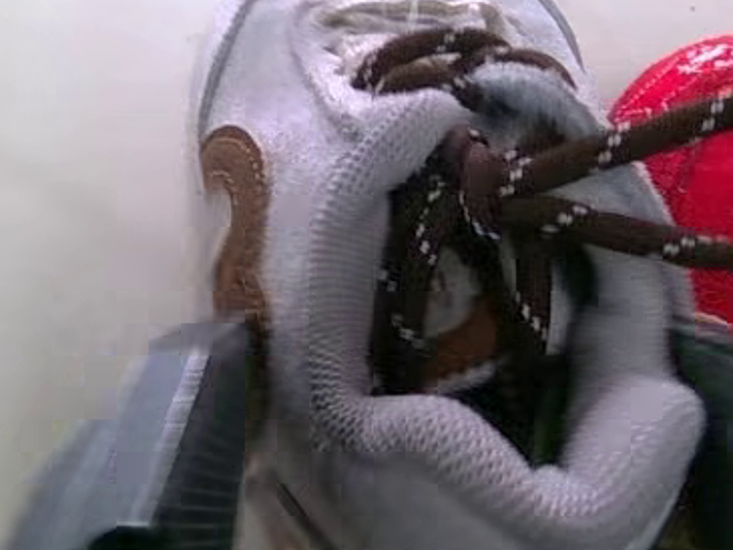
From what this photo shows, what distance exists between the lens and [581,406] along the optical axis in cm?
8.5

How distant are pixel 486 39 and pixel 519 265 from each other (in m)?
0.03

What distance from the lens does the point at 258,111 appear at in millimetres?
110

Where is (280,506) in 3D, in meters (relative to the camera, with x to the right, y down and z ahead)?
(-0.010, 0.028, 0.095)

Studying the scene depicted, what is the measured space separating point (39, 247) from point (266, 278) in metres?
0.07

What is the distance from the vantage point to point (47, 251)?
0.14 m

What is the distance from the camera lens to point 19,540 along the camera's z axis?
0.06 m

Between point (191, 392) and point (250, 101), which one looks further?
point (250, 101)

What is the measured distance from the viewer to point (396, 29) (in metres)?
0.11

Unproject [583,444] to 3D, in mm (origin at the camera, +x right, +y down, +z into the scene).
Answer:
(22, 17, 80)

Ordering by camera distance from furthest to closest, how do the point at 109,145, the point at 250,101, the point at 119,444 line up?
1. the point at 109,145
2. the point at 250,101
3. the point at 119,444

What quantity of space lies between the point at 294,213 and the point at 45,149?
0.09m

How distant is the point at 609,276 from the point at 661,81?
0.214ft

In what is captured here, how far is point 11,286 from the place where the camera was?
138 millimetres

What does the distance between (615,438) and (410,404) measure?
2.1cm

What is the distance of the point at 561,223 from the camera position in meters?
0.09

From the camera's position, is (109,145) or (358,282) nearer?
(358,282)

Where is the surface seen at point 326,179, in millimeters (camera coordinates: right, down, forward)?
(-4, -11, 88)

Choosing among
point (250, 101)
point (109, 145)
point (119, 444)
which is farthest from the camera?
point (109, 145)

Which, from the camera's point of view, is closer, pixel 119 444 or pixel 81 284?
pixel 119 444

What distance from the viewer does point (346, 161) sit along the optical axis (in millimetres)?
88

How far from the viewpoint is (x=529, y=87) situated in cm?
9.5
